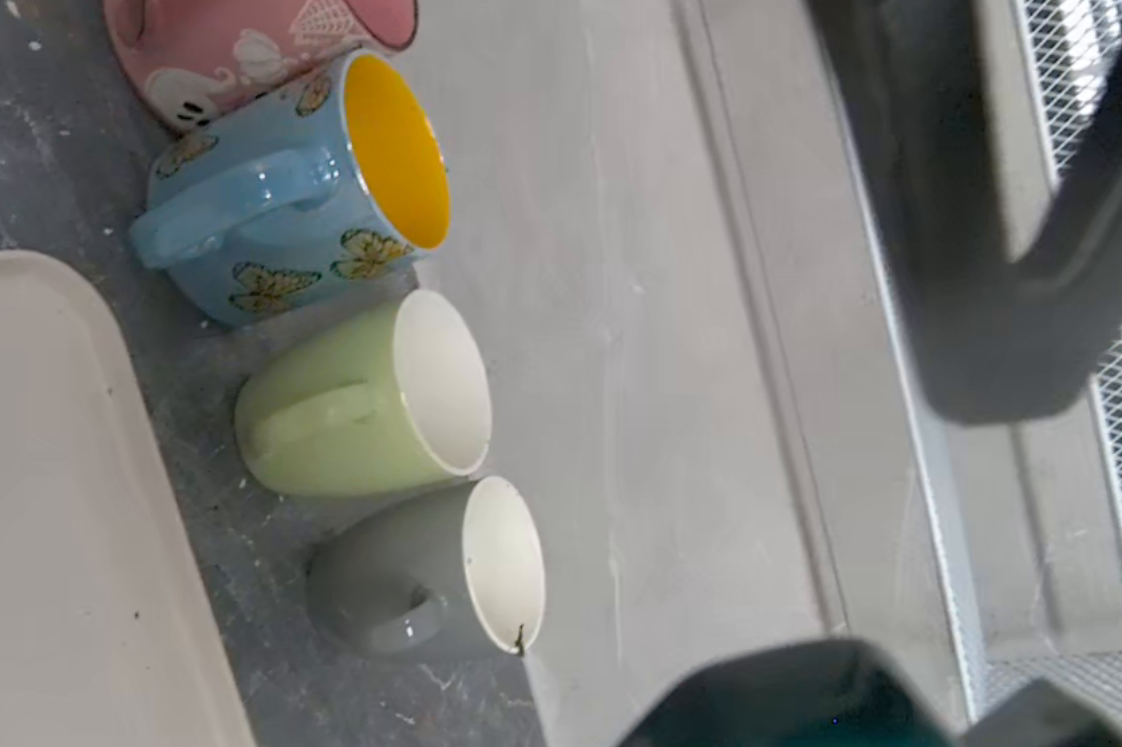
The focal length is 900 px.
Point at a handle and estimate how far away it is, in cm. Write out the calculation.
Pixel: (248, 190)
Edge pixels: (134, 250), (331, 155)
Size in the image = sqrt((331 - 134)**2 + (250 - 155)**2) = 219 px
Physical size ~ 8.4 cm
Distance = focal length * physical size / size in the image = 900 * 8.4 / 219 = 34.5 cm
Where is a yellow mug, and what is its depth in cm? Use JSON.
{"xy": [363, 414], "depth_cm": 38.3}
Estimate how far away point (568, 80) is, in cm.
59.6
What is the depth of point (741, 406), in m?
0.602
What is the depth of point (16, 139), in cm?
35.4
